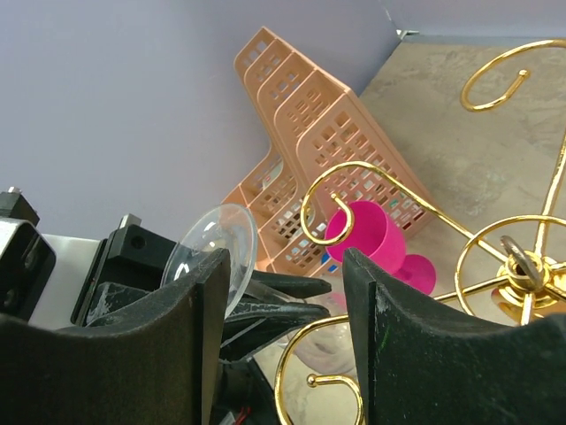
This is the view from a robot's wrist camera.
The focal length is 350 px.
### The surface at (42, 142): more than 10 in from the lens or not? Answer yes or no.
yes

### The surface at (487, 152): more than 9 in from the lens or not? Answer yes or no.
yes

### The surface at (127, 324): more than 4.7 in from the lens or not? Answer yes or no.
no

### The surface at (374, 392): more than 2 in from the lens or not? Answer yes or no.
yes

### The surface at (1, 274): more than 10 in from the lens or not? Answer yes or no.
no

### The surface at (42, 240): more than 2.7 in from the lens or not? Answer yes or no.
yes

